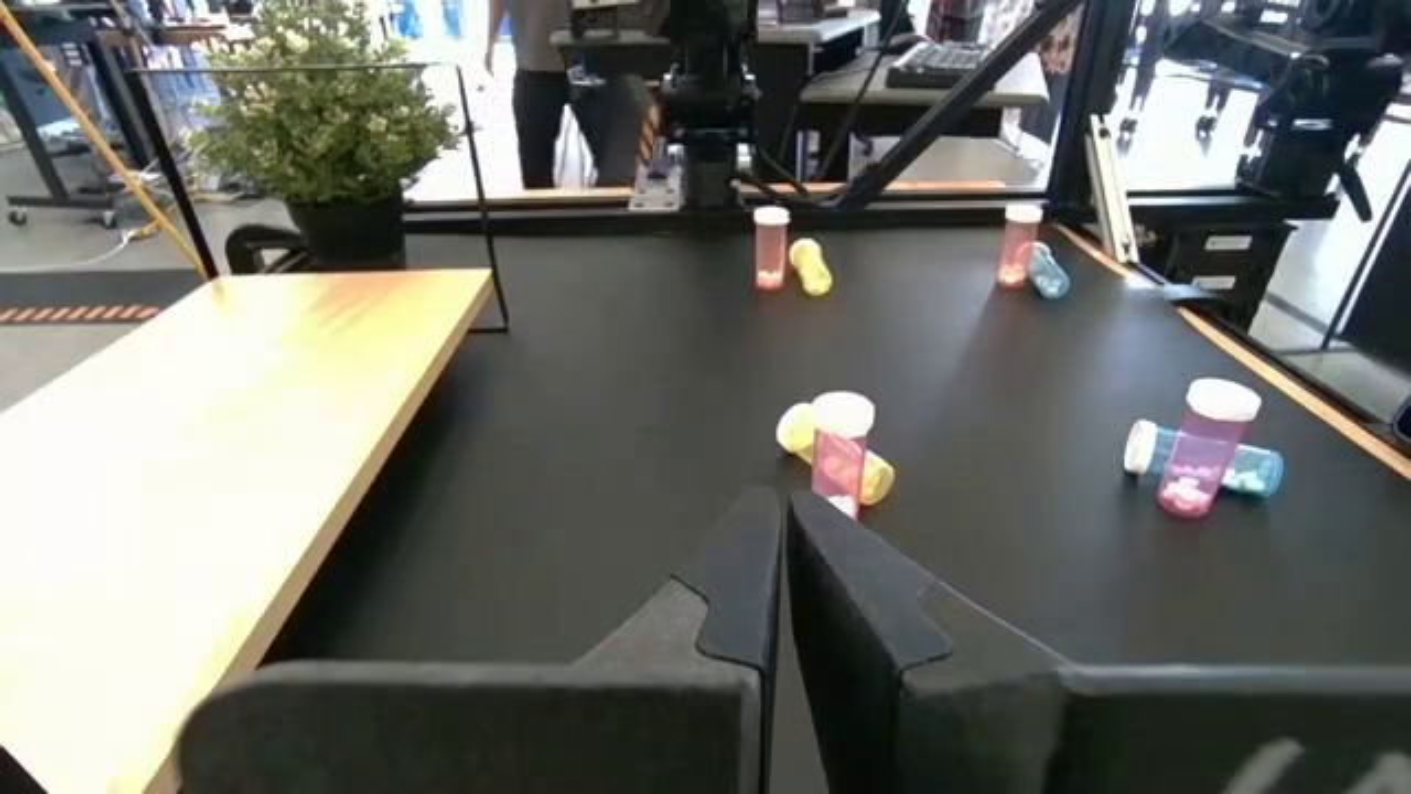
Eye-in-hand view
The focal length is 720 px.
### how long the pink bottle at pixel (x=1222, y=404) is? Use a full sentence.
The object referred to as the pink bottle at pixel (x=1222, y=404) is roughly 65 mm long.

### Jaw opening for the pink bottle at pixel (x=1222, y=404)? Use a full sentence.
A gripper closing on the pink bottle at pixel (x=1222, y=404) needs an opening of about 23 mm.

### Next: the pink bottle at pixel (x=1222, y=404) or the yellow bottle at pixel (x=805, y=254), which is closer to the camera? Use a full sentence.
Looking at the pink bottle at pixel (x=1222, y=404) and the yellow bottle at pixel (x=805, y=254), the camera sits closer to the pink bottle.

